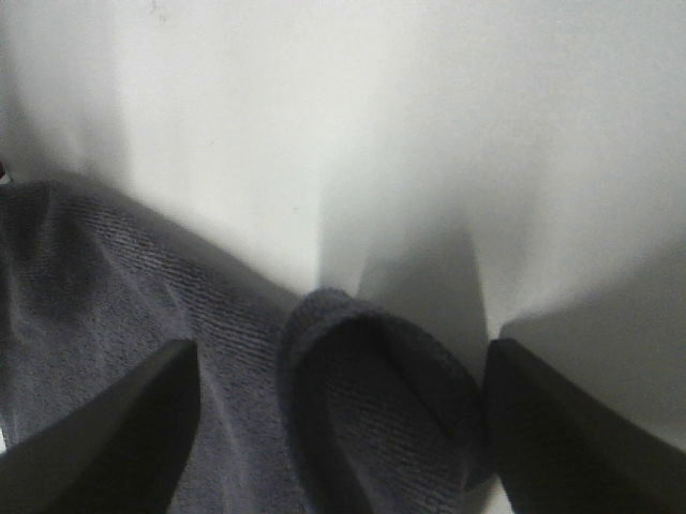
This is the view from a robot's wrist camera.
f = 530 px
I'm trying to tell which is farther from the camera, the surface at column 121, row 184 or the surface at column 594, row 51. The surface at column 121, row 184
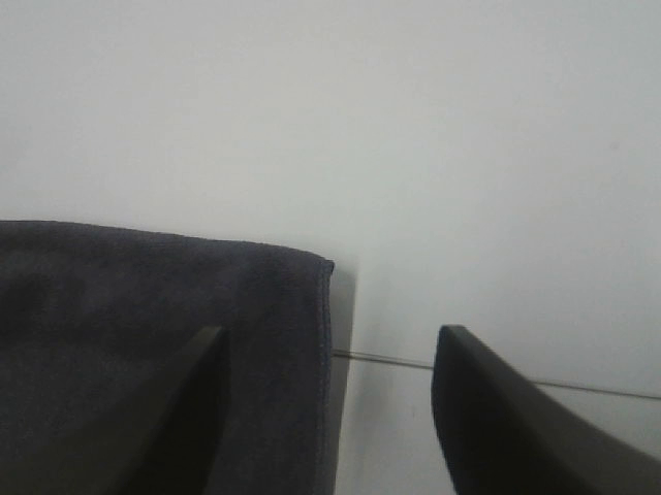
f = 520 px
I'm trying to tell which is farther from the camera, the surface at column 243, row 440 or the surface at column 523, row 23. The surface at column 523, row 23
